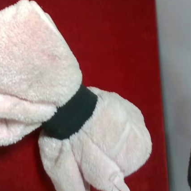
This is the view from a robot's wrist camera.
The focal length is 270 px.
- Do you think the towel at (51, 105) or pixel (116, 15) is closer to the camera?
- The towel at (51, 105)
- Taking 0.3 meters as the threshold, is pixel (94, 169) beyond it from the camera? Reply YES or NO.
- NO
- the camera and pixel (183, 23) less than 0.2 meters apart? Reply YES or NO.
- NO
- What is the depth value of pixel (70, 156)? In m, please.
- 0.24 meters
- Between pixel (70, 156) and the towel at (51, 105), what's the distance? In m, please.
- 0.05 meters
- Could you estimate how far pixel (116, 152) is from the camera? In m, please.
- 0.23 meters
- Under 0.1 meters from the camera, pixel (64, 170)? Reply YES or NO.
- NO
